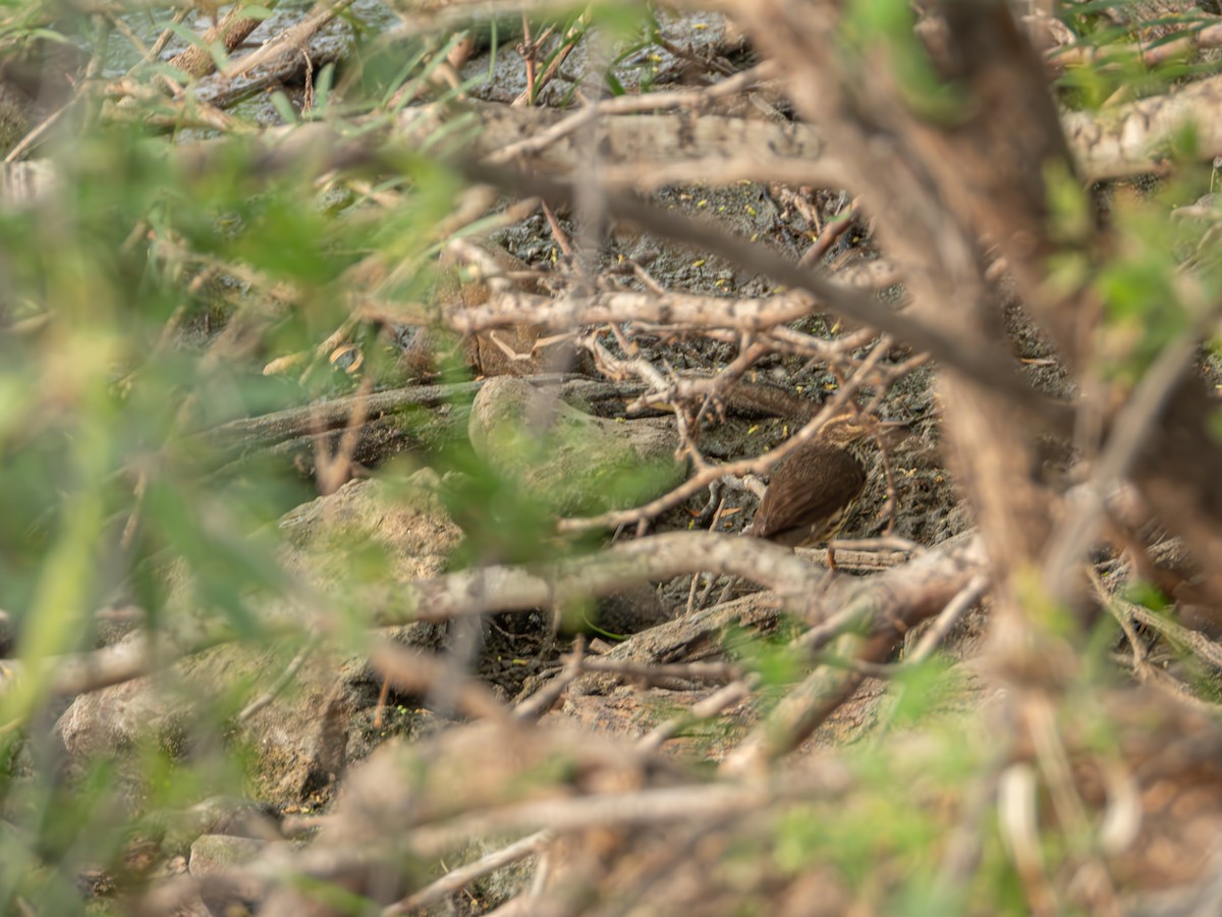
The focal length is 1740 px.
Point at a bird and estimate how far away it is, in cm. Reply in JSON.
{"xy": [820, 483], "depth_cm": 129.1}
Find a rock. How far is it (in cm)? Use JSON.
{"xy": [246, 670], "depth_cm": 118.9}
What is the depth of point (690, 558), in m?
0.800
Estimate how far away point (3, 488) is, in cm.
64.8
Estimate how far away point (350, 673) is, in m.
1.265
